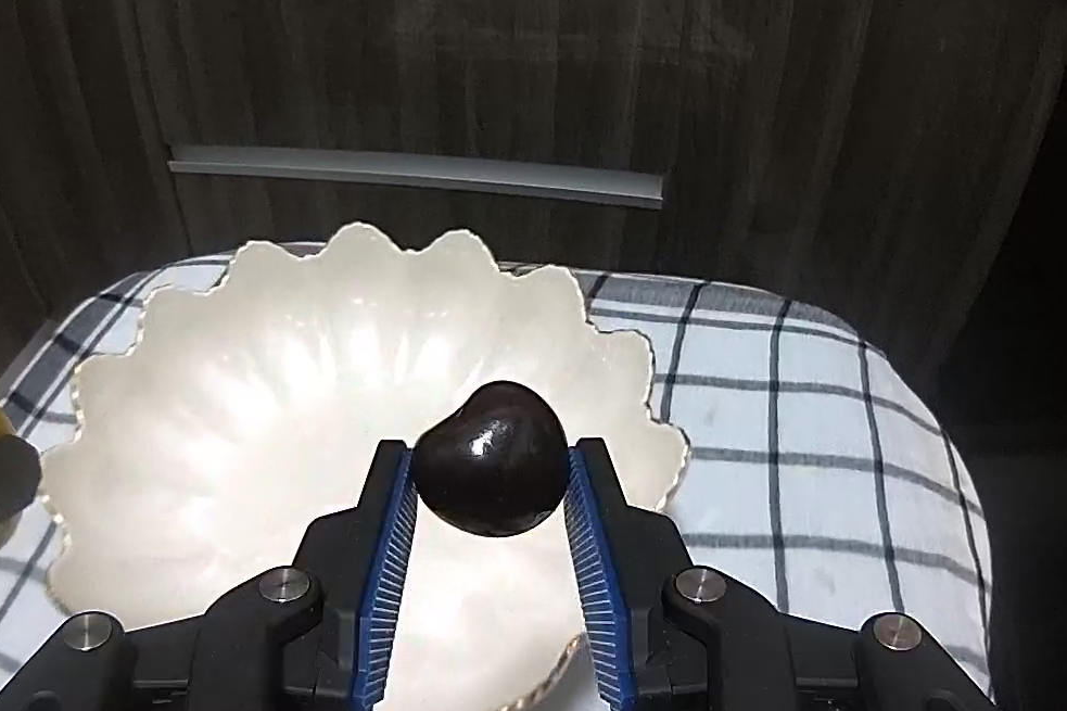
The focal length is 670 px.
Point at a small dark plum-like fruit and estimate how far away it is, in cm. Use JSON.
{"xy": [490, 469], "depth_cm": 11.2}
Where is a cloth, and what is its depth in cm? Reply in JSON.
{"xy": [827, 489], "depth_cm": 30.7}
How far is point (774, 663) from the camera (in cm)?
5.8
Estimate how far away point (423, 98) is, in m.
0.660
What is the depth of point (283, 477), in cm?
31.9
